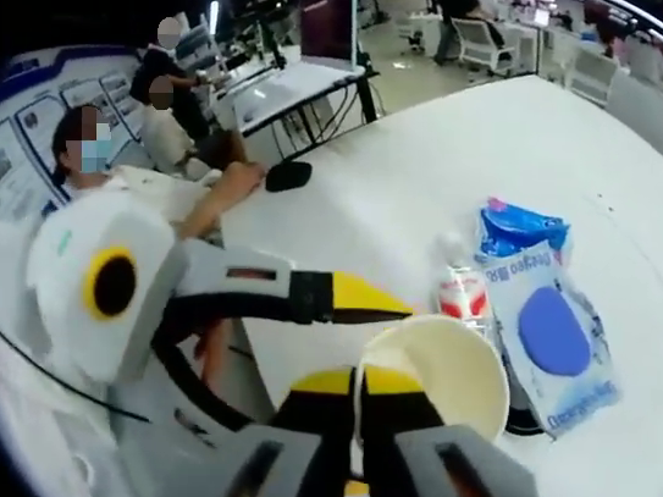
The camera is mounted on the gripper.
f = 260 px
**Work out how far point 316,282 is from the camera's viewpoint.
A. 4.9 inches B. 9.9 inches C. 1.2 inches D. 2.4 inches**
A

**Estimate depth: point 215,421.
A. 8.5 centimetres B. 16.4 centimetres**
A

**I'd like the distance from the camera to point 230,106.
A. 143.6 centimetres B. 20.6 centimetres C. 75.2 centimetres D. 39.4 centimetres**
A

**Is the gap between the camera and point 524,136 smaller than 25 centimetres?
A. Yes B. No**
B

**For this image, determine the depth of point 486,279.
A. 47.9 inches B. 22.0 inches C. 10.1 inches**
C

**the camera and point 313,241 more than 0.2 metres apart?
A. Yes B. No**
A

